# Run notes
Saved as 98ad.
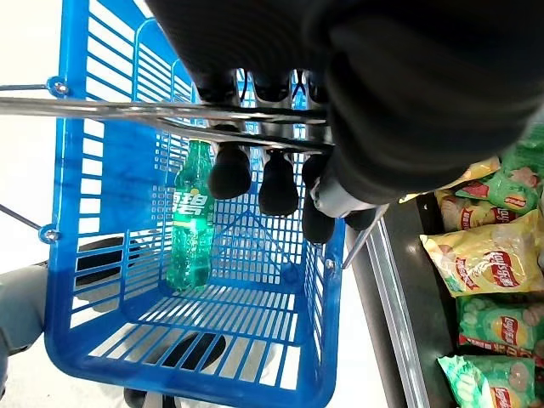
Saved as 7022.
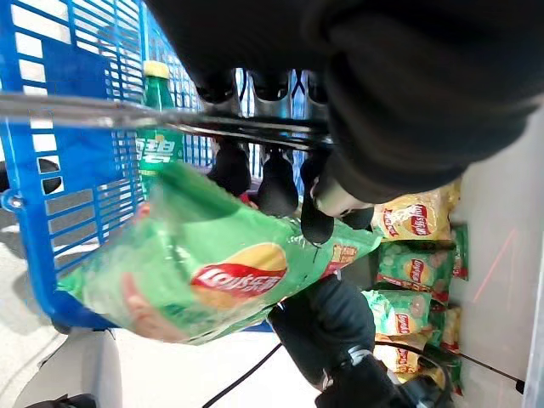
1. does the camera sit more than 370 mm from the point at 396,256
yes
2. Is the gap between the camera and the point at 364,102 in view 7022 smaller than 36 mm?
no
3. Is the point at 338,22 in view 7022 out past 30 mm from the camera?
yes
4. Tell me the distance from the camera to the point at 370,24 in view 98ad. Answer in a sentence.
The camera depth at the point at 370,24 in view 98ad is 47 mm.
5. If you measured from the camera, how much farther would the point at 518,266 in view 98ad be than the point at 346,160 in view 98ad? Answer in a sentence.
How much farther the point at 518,266 in view 98ad is than the point at 346,160 in view 98ad from the camera: 527 mm.
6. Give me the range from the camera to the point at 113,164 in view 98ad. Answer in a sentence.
The camera's distance to the point at 113,164 in view 98ad comes out to 301 mm.
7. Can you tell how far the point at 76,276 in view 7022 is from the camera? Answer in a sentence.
The image puts the point at 76,276 in view 7022 at a depth of 114 mm.
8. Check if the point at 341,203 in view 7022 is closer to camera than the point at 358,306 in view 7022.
yes
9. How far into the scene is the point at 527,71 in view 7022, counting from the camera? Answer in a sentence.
The range from the camera to the point at 527,71 in view 7022 is 43 mm.
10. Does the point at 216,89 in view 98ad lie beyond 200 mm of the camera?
no
